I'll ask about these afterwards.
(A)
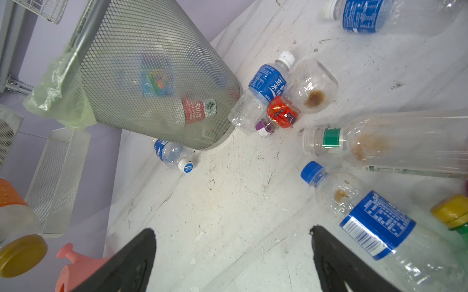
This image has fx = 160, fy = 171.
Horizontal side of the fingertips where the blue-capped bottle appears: right
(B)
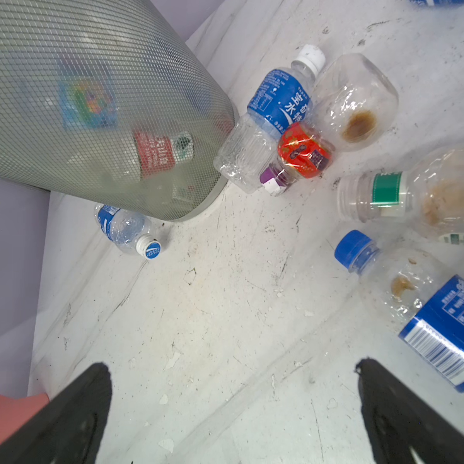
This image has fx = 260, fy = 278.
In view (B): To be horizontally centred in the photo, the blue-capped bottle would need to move right.
